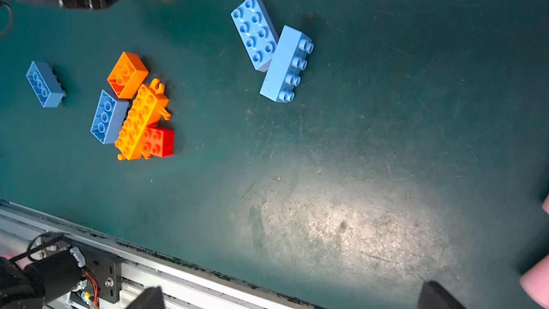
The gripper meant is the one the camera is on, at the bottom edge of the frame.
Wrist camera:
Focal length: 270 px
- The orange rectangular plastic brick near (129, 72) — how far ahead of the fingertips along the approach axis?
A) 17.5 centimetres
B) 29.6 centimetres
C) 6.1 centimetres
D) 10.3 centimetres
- B) 29.6 centimetres
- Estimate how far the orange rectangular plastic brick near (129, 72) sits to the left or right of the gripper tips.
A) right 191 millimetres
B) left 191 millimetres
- B) left 191 millimetres
